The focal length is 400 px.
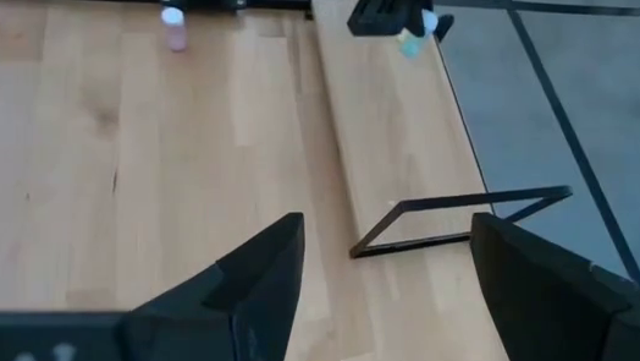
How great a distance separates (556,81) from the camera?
1.91m

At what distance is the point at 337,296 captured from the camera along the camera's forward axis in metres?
0.49

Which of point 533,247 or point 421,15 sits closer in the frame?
point 533,247

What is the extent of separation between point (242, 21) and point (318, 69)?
14.2cm

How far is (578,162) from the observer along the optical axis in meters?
1.73

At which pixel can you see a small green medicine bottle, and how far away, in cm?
(413, 43), 49.3 cm

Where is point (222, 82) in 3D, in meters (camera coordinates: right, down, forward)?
(-0.140, -0.142, 0.575)

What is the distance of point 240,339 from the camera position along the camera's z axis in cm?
6.8

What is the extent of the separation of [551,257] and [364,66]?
0.54 m

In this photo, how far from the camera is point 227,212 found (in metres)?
0.51

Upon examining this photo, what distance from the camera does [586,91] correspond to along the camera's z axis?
6.348 feet

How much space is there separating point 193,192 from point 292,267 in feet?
1.44

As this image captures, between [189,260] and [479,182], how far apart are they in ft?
1.29

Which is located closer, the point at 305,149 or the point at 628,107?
the point at 305,149

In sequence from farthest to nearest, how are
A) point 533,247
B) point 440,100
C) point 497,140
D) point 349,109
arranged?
point 497,140 > point 440,100 > point 349,109 > point 533,247

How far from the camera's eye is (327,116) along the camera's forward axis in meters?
0.59

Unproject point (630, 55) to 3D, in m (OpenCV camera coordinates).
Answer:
(1.817, -0.727, 2.137)

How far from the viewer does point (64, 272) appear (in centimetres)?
44.6
